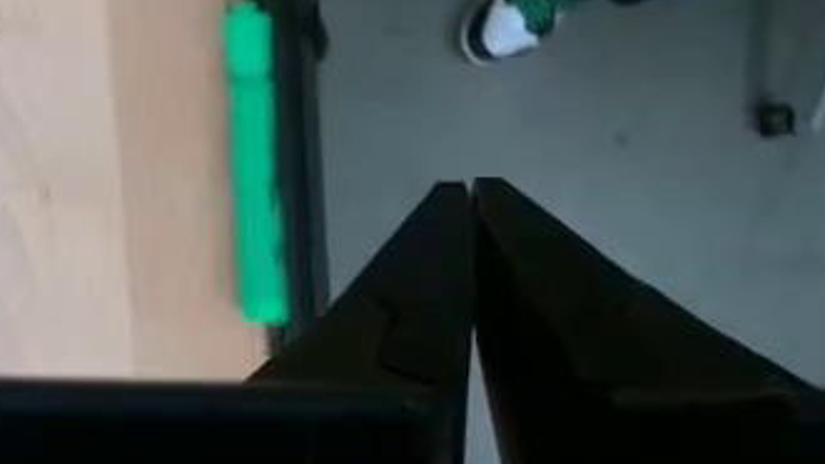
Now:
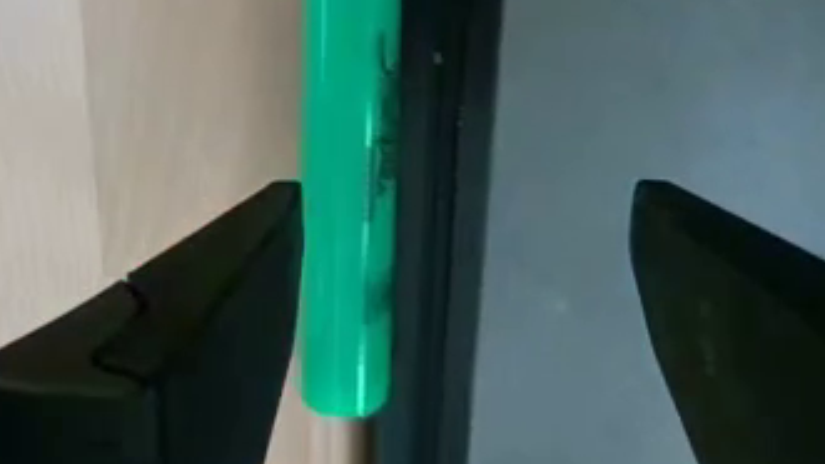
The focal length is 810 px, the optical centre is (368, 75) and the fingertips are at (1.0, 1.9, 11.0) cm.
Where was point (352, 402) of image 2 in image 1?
[270, 307]
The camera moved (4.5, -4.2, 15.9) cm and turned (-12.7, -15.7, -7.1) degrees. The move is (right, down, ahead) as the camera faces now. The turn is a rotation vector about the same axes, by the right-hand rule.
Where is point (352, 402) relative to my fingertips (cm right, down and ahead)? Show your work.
Same point in image 1: (270, 307)
Lens distortion: small
Without the rotation = (270, 307) rotated by (12.7, 15.7, 7.1) degrees = (477, 121)
Shift in y = 121 − 402 = -281 px
Pixels from centre = 121 − 75 = 46 px
Depth = (focal length × move down − pixels from centre × move ahead) ÷ shift = (810 × (-4.2) − 46 × 15.9) ÷ (-281) = (-3402 − 731.4) ÷ (-281) = -4133.4 ÷ (-281) = 14.7 cm
Right of the camera = (x − centre x) × depth ÷ focal length = (352 − 368) × 14.7 ÷ 810 = -0.3 cm
Down from the camera = (y − centre y) × depth ÷ focal length = (402 − 75) × 14.7 ÷ 810 = 5.9 cm
From the fingertips = (right, down, depth) − fingertips = (-0.3, 5.9, 14.7) − (1.0, 1.9, 11.0) = (-1.3, 4.0, 3.7) cm
Is that point where the fingertips would close? no
